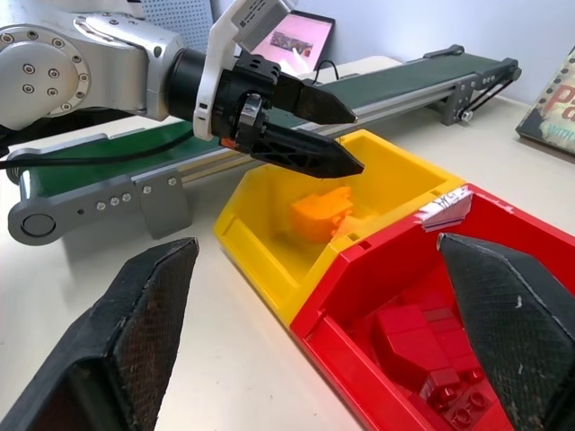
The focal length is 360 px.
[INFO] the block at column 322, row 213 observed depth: 31.6 cm.
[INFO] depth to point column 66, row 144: 34.4 cm.
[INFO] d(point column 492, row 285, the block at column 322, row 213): 24.0 cm.
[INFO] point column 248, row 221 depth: 31.1 cm.
